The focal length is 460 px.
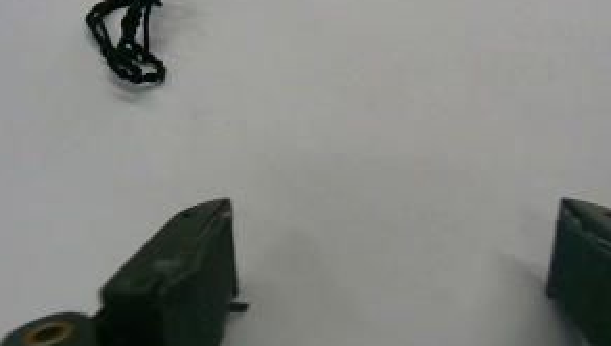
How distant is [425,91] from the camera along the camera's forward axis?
0.492 feet

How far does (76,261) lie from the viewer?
118 mm

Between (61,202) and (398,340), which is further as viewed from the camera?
(61,202)

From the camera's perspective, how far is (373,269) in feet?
0.36

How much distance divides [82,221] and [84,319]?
0.215ft

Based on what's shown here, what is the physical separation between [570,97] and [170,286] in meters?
0.14

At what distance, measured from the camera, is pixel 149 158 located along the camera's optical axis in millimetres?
140

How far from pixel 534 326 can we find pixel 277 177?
0.251ft

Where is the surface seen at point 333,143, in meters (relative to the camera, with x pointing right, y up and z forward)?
(0.009, 0.009, 0.137)

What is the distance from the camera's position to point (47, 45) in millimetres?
184

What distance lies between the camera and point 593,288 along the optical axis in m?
0.07

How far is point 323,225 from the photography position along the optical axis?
0.388 feet

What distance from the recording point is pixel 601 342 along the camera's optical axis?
0.07m

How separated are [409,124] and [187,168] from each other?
0.07 m

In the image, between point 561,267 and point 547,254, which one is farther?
point 547,254

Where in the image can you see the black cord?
(128, 26)

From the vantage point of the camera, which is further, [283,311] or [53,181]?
[53,181]

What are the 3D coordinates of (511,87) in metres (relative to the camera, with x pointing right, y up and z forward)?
(0.069, 0.029, 0.148)
